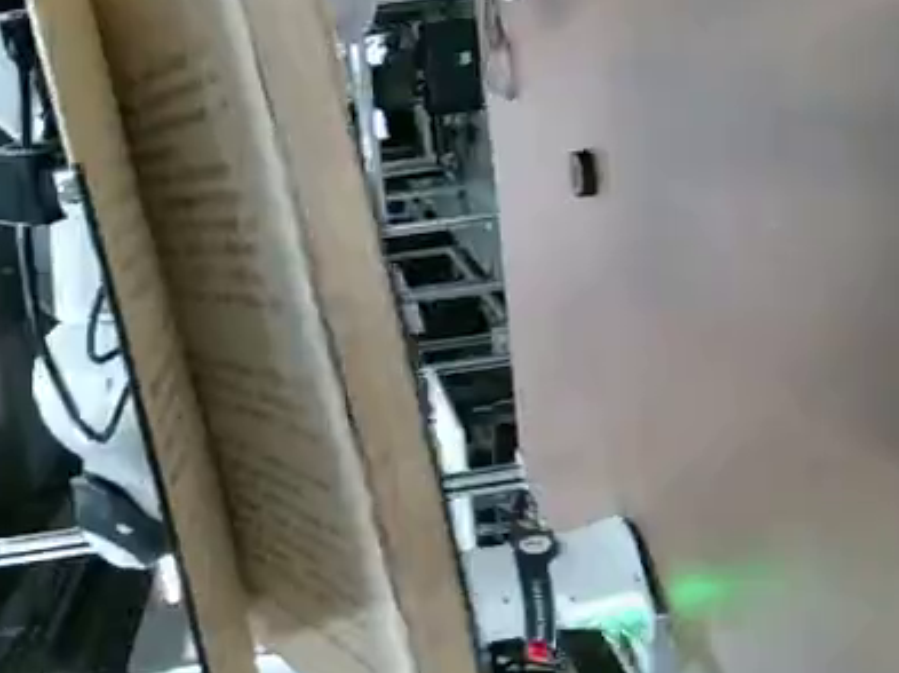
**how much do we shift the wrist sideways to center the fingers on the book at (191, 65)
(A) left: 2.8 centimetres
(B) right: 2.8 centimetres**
A

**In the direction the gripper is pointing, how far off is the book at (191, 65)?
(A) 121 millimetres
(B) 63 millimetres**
B

